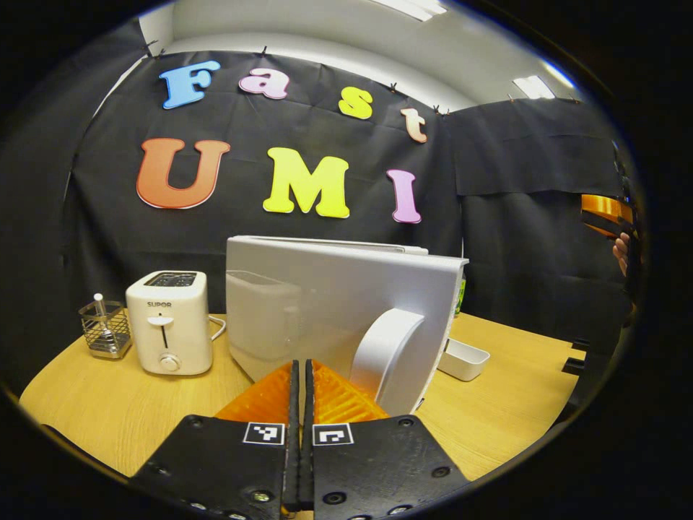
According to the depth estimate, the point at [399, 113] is 1048 mm from the camera.
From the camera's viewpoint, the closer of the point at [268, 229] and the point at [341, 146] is the point at [268, 229].
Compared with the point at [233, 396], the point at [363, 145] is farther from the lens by 692 mm.
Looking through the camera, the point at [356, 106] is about 913 mm away.
